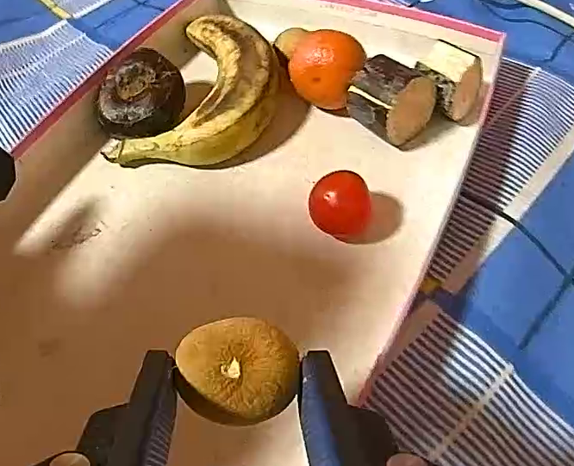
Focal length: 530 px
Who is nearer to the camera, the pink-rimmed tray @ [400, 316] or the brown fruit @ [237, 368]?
brown fruit
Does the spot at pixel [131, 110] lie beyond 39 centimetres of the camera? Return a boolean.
false
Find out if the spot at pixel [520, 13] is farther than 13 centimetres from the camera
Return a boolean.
true
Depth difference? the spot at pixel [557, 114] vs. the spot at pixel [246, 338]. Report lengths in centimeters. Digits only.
12.6
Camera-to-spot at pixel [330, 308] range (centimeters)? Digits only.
19.5
